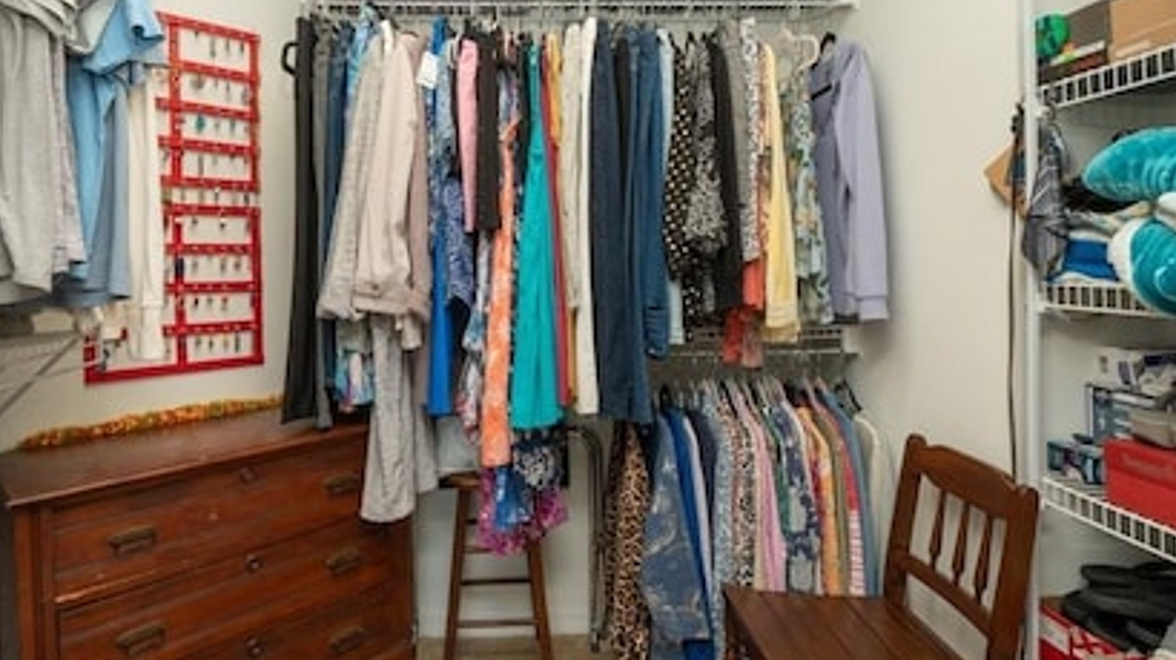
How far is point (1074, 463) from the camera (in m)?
1.291
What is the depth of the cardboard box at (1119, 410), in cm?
125.7
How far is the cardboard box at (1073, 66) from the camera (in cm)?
124.3
